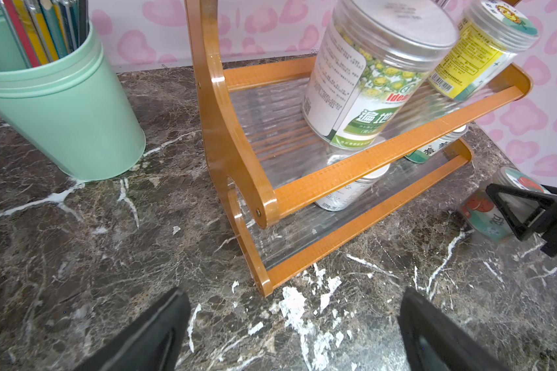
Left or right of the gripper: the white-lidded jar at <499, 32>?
The answer is right.
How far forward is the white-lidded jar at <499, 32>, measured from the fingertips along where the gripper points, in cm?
The white-lidded jar at <499, 32>: 21.1cm.
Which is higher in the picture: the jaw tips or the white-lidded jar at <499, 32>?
The white-lidded jar at <499, 32> is higher in the picture.
